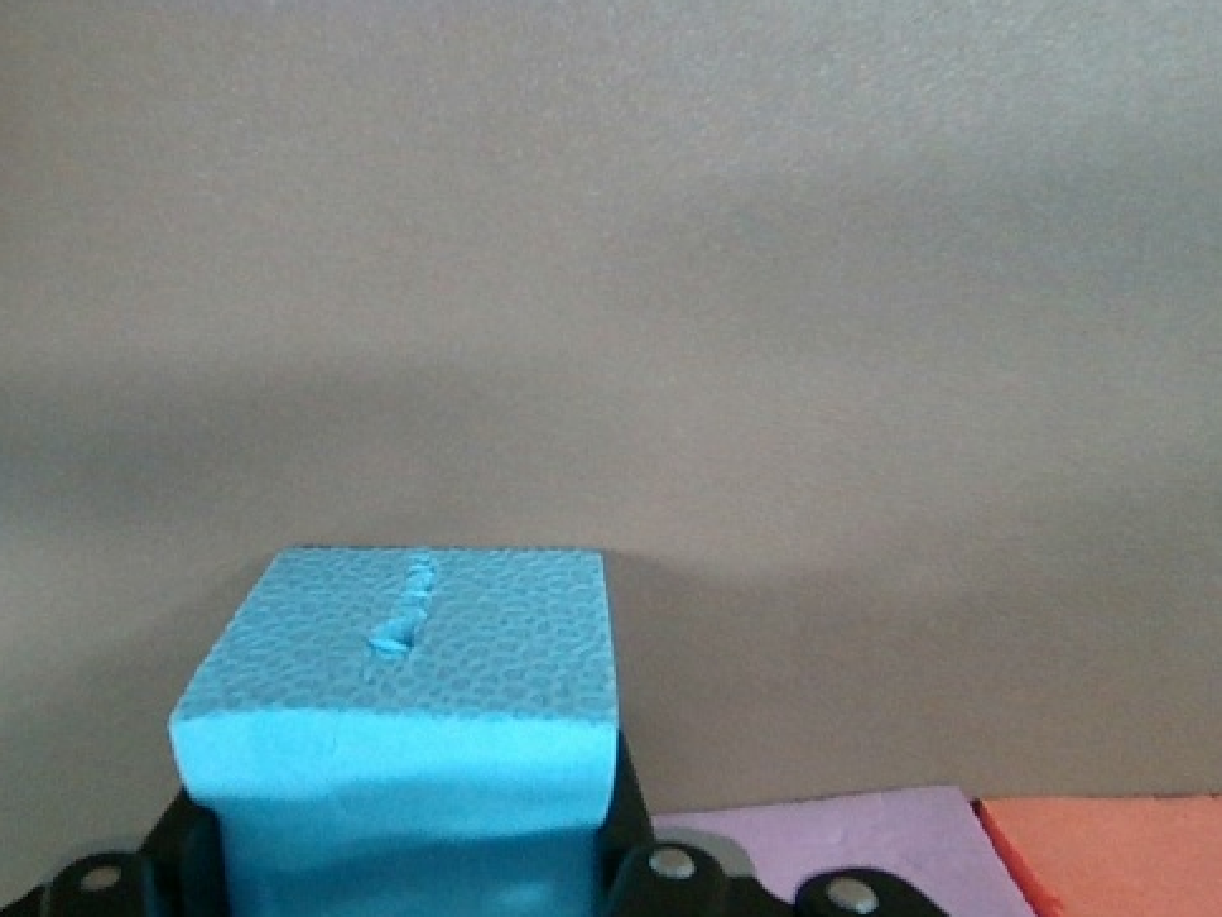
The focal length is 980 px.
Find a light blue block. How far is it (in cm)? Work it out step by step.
Position in the image: (395, 728)
Opposite edges: (185, 784), (609, 784)
Span in the image = 609 − 185 = 424 px
True span ≈ 5.5 cm
Depth = focal length × true span ÷ span in the image = 980 × 5.5 ÷ 424 = 12.7 cm
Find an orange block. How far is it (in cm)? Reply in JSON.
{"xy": [1160, 893], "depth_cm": 15.6}
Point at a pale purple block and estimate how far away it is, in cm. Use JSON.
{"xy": [922, 837], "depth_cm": 17.1}
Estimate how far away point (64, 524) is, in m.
0.188
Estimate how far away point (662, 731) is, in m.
0.185
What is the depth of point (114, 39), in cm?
16.6
